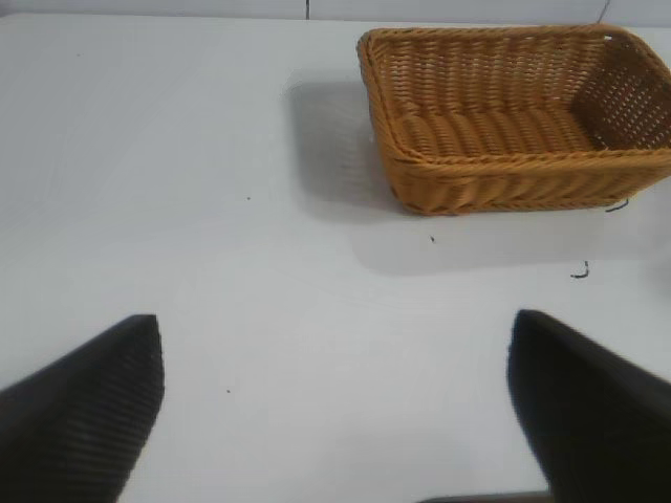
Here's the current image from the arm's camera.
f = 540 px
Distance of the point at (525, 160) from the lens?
approx. 40.3 cm
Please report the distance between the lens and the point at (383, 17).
approx. 67.9 cm
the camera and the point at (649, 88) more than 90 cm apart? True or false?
false
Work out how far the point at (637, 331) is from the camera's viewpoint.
approx. 42.3 cm
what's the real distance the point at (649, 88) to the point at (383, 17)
approx. 32.6 cm
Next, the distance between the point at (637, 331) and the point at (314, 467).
approx. 26.9 cm
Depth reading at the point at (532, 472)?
approx. 35.0 cm
